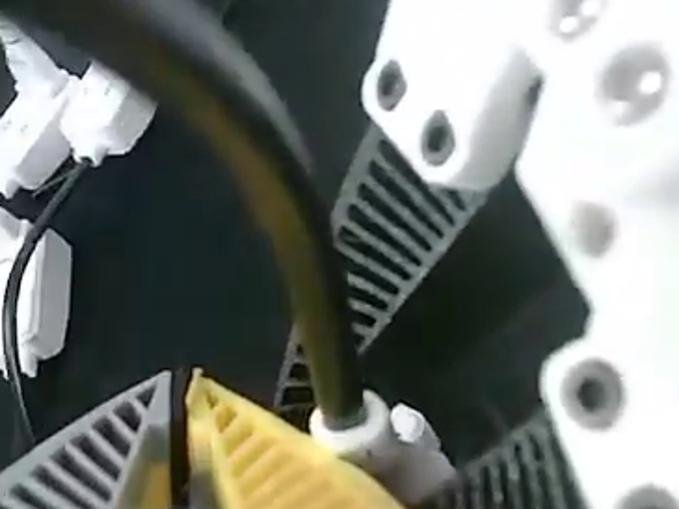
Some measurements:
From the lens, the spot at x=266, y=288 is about 28cm away.
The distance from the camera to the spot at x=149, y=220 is 31cm.
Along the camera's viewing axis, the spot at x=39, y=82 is 33cm out.
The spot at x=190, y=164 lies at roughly 32cm from the camera.
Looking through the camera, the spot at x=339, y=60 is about 32cm away.
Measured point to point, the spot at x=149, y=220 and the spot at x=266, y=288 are 6cm apart.
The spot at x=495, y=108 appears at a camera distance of 9cm.
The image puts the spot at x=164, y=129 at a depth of 33cm.
